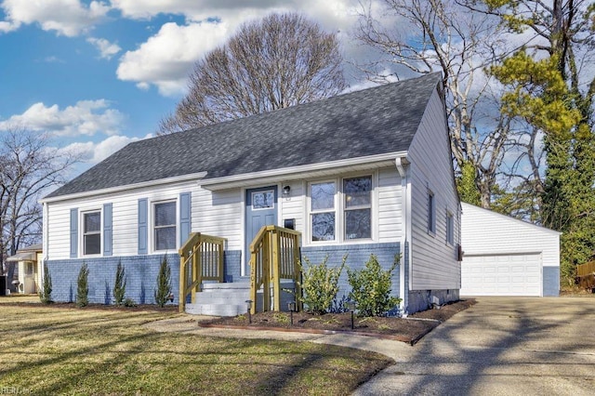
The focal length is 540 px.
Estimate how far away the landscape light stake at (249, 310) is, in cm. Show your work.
Opposite edges: (248, 299), (251, 323)
Physical size ≈ 36.4 cm
Apparent size = √((251 - 248)² + (323 - 299)²) = 24 px
Depth = focal length × physical size / apparent size = 540 × 36.4 / 24 = 819.0 cm
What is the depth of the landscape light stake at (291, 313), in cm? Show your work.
Opposite edges: (291, 301), (291, 326)
Physical size ≈ 36.7 cm
Apparent size = 326 - 301 = 25 px
Depth = focal length × physical size / apparent size = 540 × 36.7 / 25 = 792.7 cm
